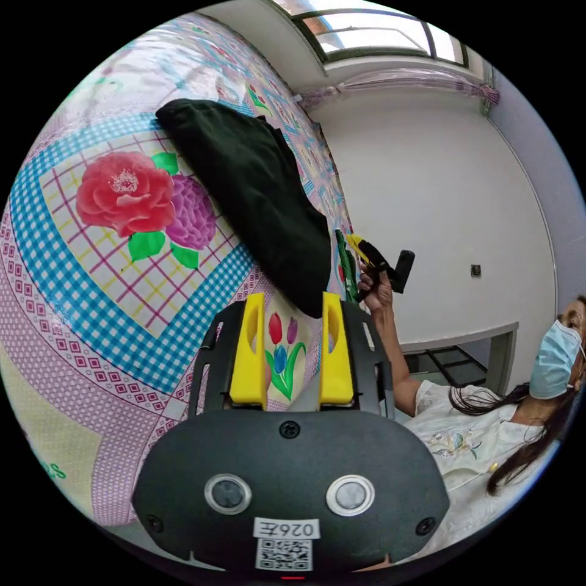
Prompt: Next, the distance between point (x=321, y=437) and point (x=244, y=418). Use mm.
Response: 26

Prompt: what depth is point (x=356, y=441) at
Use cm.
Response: 4

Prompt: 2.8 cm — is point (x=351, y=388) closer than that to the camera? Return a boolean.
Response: false

